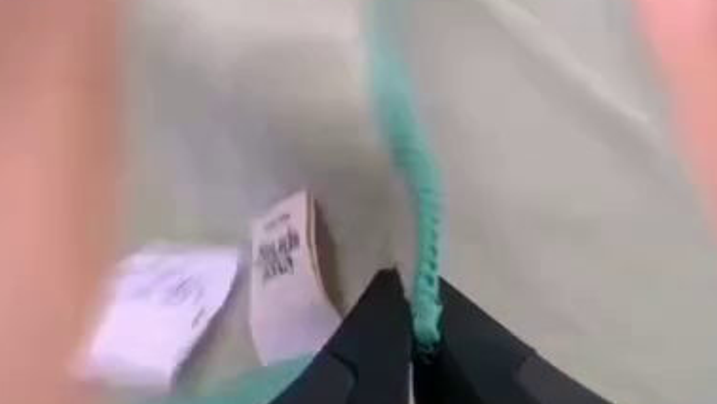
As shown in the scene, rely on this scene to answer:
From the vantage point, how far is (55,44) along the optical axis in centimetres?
24.7

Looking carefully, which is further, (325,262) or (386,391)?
(325,262)

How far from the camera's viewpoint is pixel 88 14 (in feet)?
0.848

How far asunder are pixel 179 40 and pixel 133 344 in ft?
0.441

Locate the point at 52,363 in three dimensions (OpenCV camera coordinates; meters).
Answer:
(-0.094, 0.050, 0.189)

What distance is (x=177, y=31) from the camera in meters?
0.267

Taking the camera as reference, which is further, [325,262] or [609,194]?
[609,194]

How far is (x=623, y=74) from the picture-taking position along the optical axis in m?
0.337

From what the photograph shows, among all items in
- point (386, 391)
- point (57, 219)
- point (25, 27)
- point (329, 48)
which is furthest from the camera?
point (329, 48)

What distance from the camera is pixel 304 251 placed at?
215 mm

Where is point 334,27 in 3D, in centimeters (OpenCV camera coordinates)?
(-1.1, -8.4, 29.5)

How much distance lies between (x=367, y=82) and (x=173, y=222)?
0.112m

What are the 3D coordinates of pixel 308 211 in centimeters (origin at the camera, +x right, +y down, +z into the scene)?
(-1.8, 0.3, 22.7)

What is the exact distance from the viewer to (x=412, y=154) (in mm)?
268

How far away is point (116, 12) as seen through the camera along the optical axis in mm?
263

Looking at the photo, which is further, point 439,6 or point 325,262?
point 439,6

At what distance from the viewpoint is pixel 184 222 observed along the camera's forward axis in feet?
0.734

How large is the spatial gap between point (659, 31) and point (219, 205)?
0.290m

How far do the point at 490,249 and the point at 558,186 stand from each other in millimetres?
54

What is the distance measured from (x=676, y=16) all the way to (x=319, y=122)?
25.9 cm

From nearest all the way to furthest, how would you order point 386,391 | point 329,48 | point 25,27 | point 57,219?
point 386,391 < point 57,219 < point 25,27 < point 329,48

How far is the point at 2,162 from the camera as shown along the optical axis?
0.709ft

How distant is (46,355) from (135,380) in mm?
28
